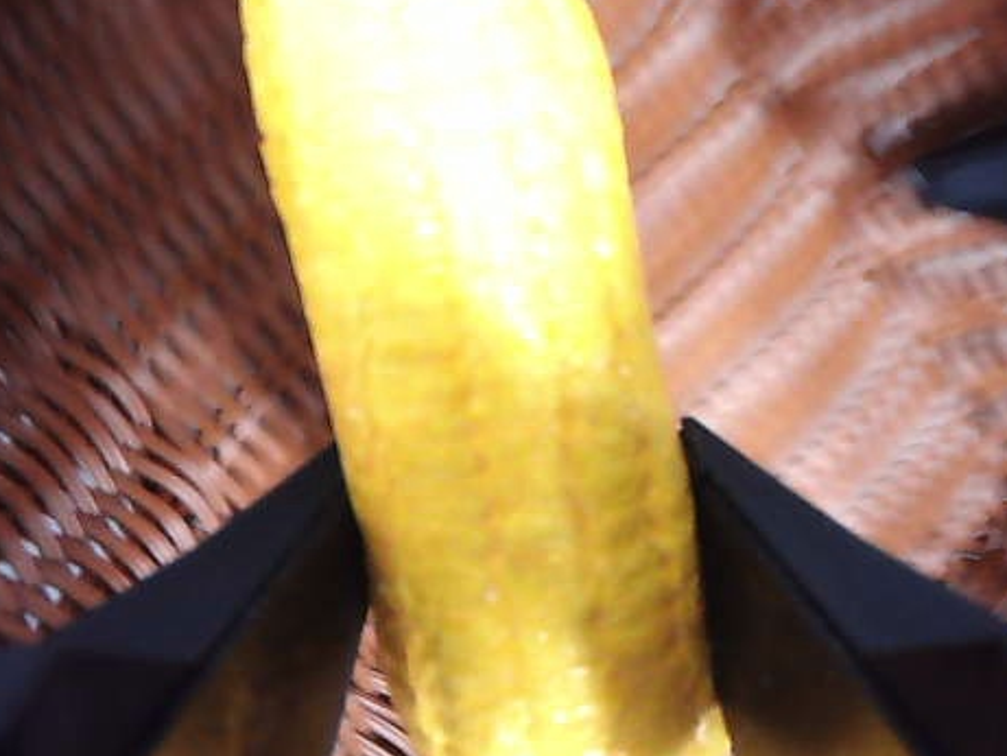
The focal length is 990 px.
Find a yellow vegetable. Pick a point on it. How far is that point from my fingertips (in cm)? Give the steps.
Where the fingertips would meet: at (529, 453), depth ≈ 13.3 cm
Yellow vegetable: at (468, 252), depth ≈ 9.5 cm
Forward = object depth − fingertip depth = 9.5 − 13.3 = -3.8 cm
Right of the fingertips ≈ -0.6 cm
Down from the fingertips ≈ -2.7 cm
Total distance = √(forward² + right² + down²) = √((-3.8)² + (-0.6)² + (-2.7)²) = 4.7 cm
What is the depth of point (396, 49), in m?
0.096
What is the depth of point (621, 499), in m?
0.100
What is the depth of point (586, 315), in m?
0.098
